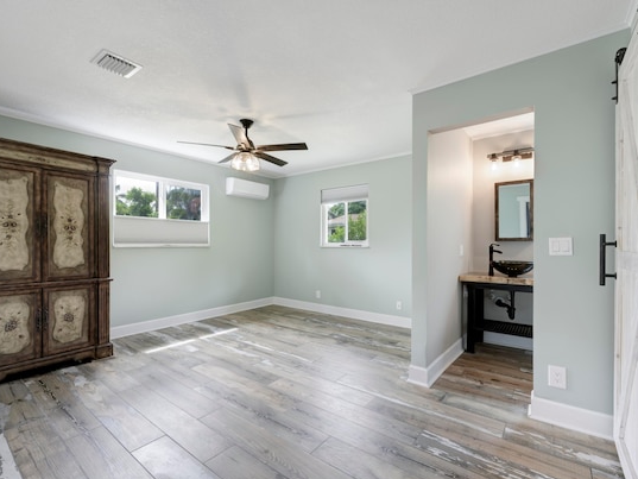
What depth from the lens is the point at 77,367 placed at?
304 centimetres

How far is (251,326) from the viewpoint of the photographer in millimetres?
4580

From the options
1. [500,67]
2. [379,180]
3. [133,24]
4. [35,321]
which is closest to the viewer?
[133,24]

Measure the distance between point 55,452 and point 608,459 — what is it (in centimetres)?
323

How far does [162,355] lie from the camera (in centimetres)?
335

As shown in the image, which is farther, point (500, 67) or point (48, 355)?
point (48, 355)

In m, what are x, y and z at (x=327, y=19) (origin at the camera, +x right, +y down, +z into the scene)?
(0.05, -1.34, 1.95)

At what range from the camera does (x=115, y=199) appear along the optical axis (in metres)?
4.06

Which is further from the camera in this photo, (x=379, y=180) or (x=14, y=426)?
(x=379, y=180)

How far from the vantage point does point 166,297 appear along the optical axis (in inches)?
178

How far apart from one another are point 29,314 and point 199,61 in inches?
108

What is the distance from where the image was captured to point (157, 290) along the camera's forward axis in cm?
440

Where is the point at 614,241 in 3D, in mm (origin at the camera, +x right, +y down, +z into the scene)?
(1810, 16, 1972)

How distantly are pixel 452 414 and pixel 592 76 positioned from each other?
2.47 meters

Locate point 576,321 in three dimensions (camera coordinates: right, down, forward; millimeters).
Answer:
(1720, 550, 2138)

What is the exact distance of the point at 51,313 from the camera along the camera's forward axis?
2.98 meters

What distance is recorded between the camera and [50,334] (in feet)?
9.74

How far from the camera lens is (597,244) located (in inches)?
81.9

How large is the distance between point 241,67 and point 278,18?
620 mm

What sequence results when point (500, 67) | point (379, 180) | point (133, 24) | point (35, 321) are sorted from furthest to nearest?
point (379, 180)
point (35, 321)
point (500, 67)
point (133, 24)

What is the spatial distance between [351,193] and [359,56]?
3057 mm

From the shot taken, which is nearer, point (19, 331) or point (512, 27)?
point (512, 27)

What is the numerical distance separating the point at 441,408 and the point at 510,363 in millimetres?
1348
